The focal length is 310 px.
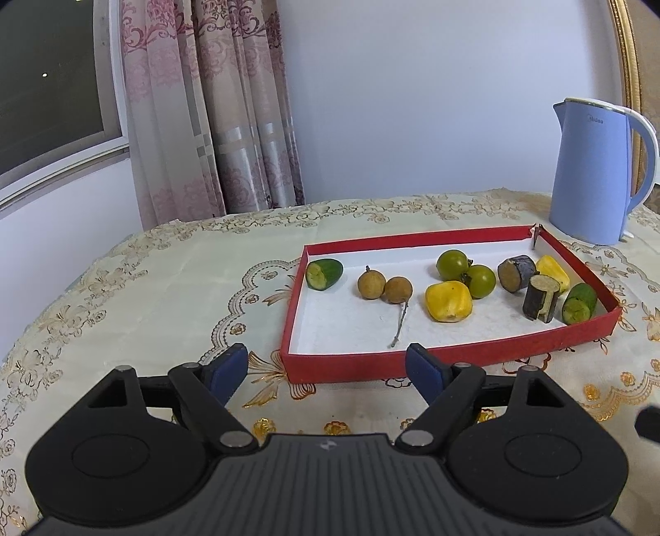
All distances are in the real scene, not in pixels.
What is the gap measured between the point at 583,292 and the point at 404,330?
0.187 meters

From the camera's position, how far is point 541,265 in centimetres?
28.5

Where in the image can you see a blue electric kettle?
[594, 173]

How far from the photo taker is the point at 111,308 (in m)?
0.365

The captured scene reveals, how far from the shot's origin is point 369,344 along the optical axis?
262 mm

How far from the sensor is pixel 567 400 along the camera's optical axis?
63mm

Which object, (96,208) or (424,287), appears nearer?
(424,287)

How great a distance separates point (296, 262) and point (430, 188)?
90.4 centimetres

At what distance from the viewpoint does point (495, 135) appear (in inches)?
36.17

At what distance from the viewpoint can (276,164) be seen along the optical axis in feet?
3.466

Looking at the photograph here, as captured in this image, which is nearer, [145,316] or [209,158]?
[145,316]

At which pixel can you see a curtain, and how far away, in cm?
[215, 107], 76.3 cm

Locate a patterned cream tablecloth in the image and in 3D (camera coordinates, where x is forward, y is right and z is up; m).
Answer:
[164, 288], at (0.394, -0.231, -0.021)

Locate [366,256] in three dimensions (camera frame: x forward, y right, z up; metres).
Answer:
(0.375, 0.046, 0.021)

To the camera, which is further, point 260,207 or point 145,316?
point 260,207

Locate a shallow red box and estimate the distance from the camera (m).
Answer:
(371, 367), 0.217 m

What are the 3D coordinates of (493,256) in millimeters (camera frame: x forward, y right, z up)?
(355, 210, 23)

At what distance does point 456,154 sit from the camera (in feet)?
3.357

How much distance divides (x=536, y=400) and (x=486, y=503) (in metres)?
0.053

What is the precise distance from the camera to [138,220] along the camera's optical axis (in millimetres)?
855

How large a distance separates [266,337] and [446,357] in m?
0.166
